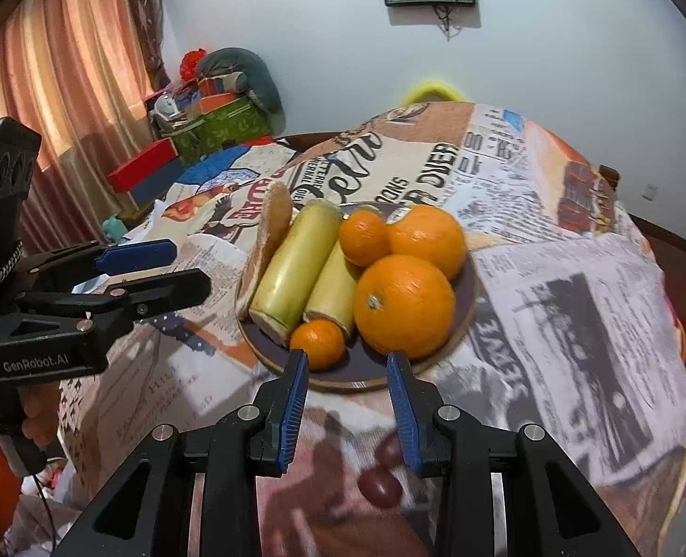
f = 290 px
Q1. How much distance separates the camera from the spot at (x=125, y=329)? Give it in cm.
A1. 9.4 cm

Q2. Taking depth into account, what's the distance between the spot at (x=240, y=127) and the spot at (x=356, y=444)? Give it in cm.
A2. 165.9 cm

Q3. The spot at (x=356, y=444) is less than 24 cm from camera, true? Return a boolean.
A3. true

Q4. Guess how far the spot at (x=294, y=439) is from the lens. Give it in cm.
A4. 7.8 cm

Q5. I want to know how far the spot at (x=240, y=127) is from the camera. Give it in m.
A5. 1.386 m

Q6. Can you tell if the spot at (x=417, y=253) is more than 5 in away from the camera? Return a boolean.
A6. true

